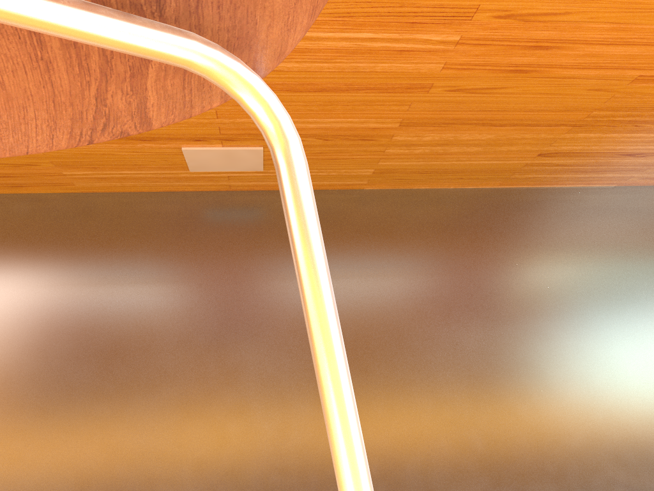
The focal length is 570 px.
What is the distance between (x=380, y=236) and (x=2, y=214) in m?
0.65

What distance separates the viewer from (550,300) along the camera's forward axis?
1031mm

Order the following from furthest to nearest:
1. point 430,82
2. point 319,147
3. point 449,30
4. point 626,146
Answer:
point 626,146 → point 319,147 → point 430,82 → point 449,30

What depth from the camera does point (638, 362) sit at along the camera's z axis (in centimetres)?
102

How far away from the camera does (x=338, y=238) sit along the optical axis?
101cm

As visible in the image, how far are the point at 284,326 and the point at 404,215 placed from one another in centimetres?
30

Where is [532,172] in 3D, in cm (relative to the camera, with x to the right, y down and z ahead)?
(36, -13, 99)

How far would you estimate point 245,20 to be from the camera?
0.20m

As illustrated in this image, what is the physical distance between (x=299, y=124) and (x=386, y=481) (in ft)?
1.95

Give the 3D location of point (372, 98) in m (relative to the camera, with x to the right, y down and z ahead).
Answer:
(0.06, -0.18, 0.69)

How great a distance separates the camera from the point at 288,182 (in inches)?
7.9

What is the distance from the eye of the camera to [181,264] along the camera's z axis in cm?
97

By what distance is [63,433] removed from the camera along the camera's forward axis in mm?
896

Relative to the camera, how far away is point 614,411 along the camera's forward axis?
1001mm

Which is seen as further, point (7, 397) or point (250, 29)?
point (7, 397)

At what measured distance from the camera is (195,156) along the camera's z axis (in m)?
0.84

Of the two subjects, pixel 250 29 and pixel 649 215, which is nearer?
pixel 250 29

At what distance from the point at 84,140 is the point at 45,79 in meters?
0.03

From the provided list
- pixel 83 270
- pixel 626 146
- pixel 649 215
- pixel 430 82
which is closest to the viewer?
pixel 430 82

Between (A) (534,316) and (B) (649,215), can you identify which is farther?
(B) (649,215)

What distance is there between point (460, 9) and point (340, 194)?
535mm

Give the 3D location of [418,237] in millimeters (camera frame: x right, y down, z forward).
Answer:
(167, -15, 1030)

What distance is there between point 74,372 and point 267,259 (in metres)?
0.36
